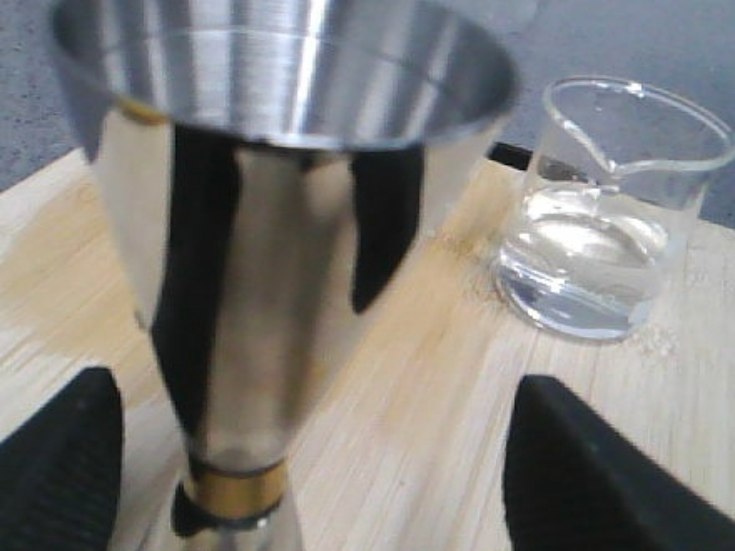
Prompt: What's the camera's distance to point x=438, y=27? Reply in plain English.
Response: Roughly 8.9 cm from the viewpoint.

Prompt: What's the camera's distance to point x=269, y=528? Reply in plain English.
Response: Roughly 11.9 cm from the viewpoint.

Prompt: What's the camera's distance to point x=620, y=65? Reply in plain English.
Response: Roughly 48.5 cm from the viewpoint.

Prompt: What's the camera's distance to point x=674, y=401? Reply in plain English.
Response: Roughly 22.4 cm from the viewpoint.

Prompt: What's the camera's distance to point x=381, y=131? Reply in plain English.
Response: Roughly 9.0 cm from the viewpoint.

